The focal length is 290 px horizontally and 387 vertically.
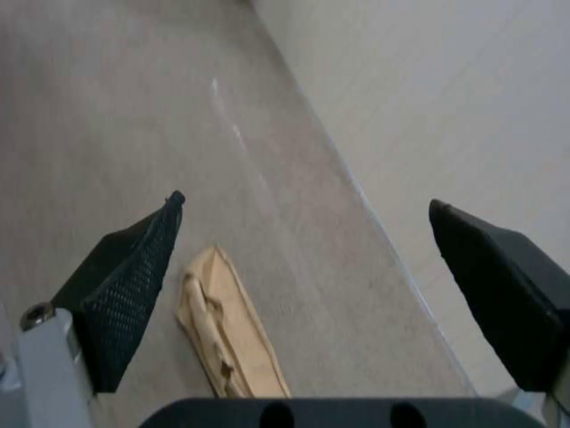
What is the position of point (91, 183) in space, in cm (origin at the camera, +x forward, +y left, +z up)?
(30.3, 20.4, 2.5)

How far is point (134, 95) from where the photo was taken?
40.4 cm

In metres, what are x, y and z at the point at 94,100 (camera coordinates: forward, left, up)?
(0.356, 0.236, 0.106)

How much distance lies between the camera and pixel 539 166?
0.628 metres

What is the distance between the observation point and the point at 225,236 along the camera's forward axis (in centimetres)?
39.0

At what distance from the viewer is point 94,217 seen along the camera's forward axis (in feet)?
0.947

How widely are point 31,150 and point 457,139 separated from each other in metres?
0.795

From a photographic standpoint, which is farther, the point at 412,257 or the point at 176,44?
the point at 412,257

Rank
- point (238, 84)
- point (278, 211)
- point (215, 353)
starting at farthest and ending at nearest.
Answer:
point (238, 84), point (278, 211), point (215, 353)

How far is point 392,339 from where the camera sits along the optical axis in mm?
532

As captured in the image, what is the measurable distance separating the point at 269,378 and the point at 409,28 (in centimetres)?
73.4

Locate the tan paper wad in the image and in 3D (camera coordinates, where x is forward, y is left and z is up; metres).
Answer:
(228, 333), at (0.269, 0.053, -0.082)

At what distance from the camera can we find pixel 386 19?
29.89 inches

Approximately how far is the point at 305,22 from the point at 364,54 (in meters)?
0.211

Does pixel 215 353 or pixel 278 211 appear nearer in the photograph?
pixel 215 353

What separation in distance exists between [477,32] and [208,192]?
2.175ft

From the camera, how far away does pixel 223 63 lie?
0.611 metres

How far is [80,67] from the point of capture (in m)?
0.367
